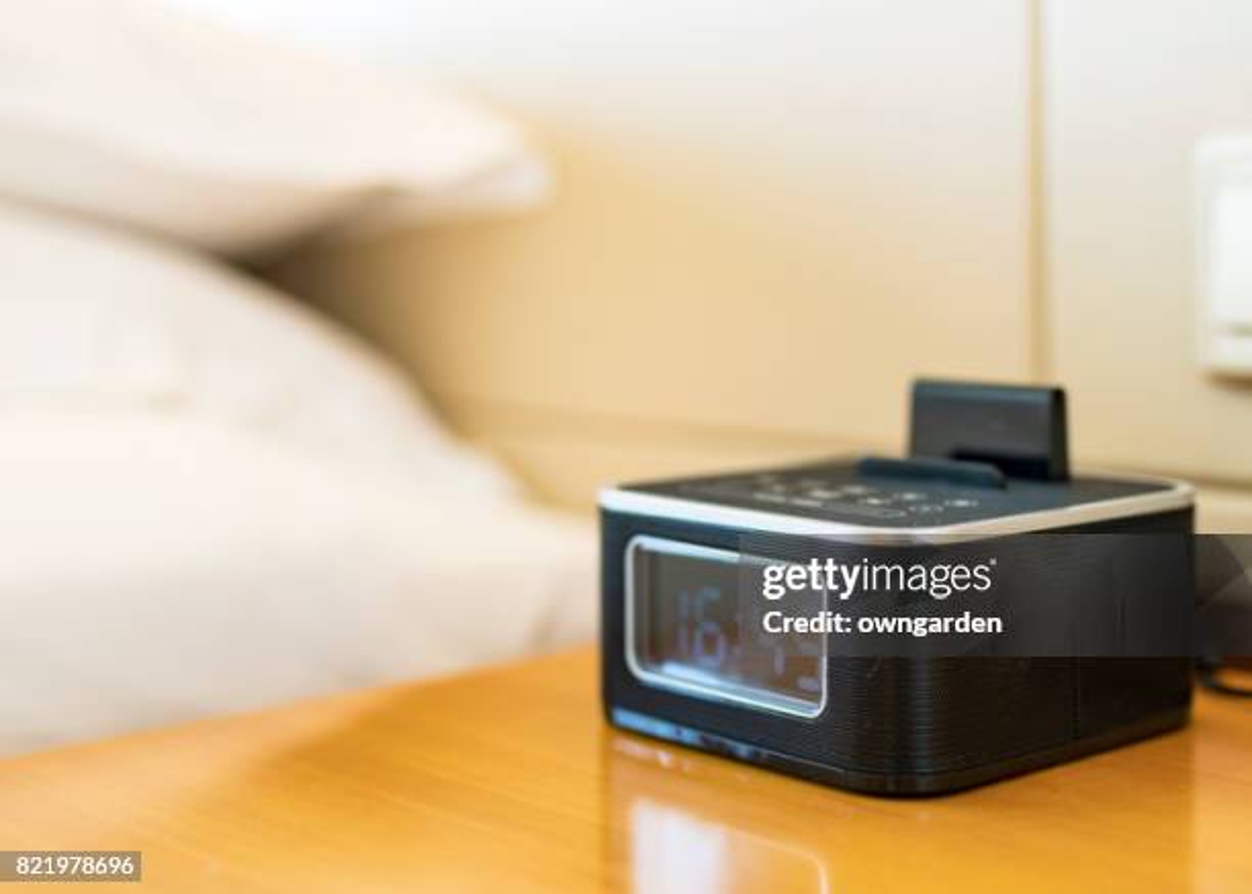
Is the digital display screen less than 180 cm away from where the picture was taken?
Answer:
Yes.
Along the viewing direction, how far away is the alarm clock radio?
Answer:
84.7 cm.
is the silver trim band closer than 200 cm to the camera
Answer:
Yes.
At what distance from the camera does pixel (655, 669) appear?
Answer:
93.5 cm.
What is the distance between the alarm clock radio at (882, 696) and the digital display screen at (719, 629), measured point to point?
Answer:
8.4 cm.
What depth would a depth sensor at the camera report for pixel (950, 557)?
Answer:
84.6 cm.
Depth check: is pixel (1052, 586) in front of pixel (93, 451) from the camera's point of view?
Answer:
Yes.
